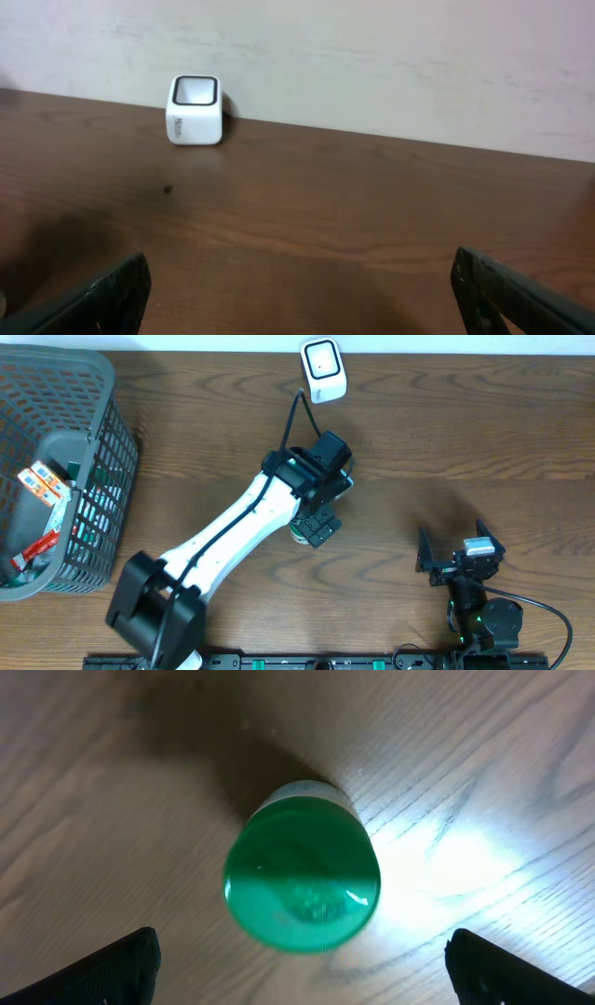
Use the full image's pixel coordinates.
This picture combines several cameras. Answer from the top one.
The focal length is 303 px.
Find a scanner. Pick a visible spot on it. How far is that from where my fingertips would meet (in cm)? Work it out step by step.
Where the fingertips would meet: pixel (294, 276), depth ≈ 9.5 cm
Scanner: pixel (195, 110), depth ≈ 47.1 cm
Forward = object depth - fingertip depth = 47.1 - 9.5 = 37.6 cm
Right of the fingertips ≈ -15.6 cm
Down from the fingertips ≈ -12.2 cm
Total distance = √(forward² + right² + down²) = √(37.6² + (-15.6)² + (-12.2)²) = 42.5 cm
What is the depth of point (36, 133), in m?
0.495
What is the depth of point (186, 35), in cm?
54.4
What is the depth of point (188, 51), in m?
0.559
